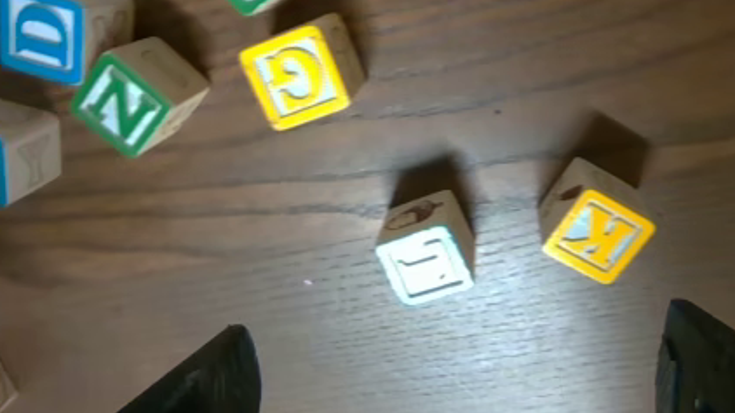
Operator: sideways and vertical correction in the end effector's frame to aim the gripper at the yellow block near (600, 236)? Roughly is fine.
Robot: right: 6 centimetres / down: 4 centimetres
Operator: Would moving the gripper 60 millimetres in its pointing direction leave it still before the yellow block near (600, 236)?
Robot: yes
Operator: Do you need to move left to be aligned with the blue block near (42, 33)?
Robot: yes
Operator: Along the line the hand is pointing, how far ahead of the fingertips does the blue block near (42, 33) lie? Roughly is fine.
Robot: 12 centimetres
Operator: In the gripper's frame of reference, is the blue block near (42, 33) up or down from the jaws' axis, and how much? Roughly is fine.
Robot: up: 3 centimetres
